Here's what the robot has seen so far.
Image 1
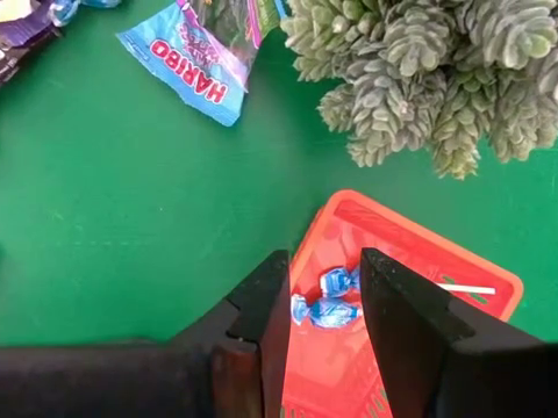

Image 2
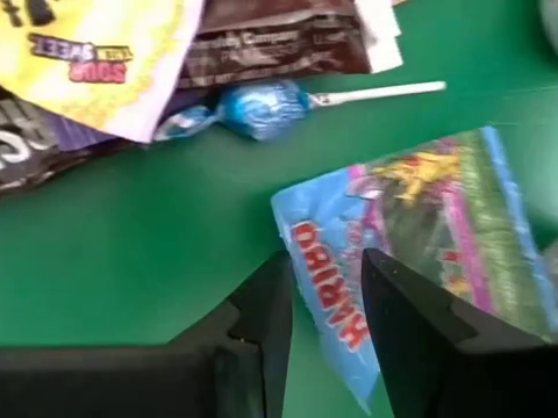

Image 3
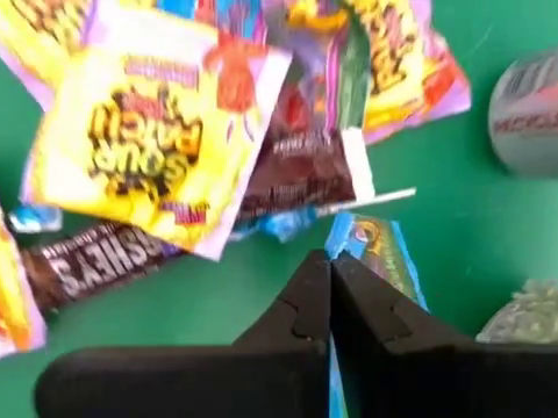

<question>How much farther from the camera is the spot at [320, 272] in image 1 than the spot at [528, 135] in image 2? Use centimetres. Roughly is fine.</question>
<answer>8 cm</answer>
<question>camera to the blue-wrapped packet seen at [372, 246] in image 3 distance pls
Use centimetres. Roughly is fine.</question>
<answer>about 14 cm</answer>
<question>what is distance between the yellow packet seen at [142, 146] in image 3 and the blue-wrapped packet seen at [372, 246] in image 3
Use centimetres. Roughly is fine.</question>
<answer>about 9 cm</answer>
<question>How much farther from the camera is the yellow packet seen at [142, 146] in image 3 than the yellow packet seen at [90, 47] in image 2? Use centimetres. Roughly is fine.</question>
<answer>6 cm</answer>
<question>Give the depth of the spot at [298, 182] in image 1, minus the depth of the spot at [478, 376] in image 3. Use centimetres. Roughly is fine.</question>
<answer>19 cm</answer>
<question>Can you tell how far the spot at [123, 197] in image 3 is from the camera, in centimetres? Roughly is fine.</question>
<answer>about 13 cm</answer>
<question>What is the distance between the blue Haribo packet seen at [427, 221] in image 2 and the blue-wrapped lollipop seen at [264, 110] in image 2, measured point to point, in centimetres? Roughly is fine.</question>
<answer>about 7 cm</answer>
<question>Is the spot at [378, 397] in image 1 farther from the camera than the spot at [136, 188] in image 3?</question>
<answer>yes</answer>
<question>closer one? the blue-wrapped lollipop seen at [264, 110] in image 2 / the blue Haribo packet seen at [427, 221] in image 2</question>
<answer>the blue-wrapped lollipop</answer>
